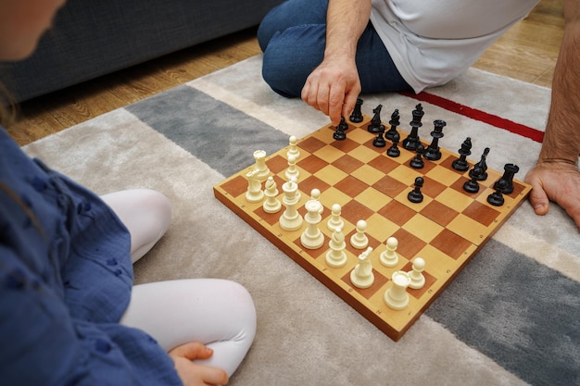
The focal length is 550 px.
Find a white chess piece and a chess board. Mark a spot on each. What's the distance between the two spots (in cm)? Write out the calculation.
White chess piece: at (291, 207), depth ≈ 94.6 cm
Chess board: at (384, 216), depth ≈ 97.0 cm
Gap across the image ≈ 16.4 cm
Depth gap = 97.0 − 94.6 = 2.4 cm
Distance = √(gap across the image² + depth gap²) = √(16.4² + 2.4²) = 16.6 cm
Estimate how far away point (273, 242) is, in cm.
96.6
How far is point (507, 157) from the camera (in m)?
1.185
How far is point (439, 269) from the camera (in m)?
0.879
